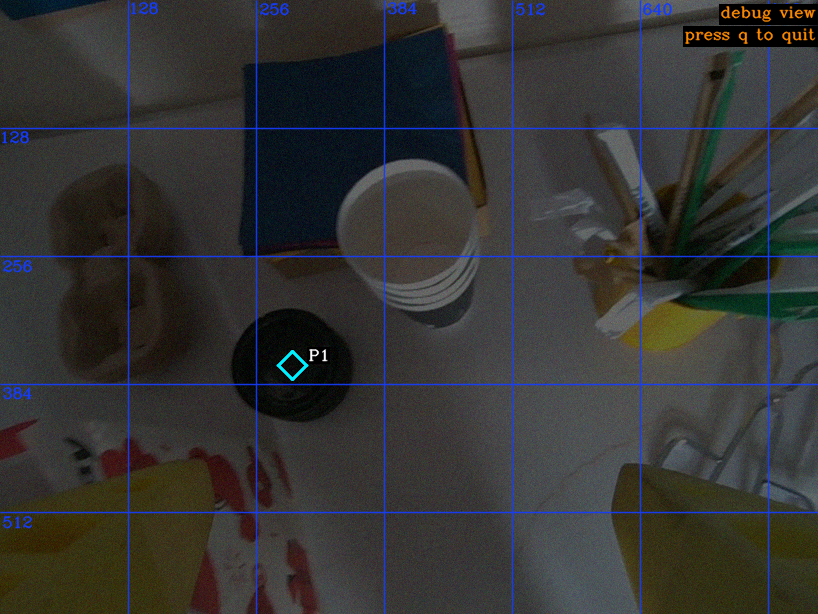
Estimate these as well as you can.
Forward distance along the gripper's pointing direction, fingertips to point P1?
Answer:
28.5 cm
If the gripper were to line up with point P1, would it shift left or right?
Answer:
left
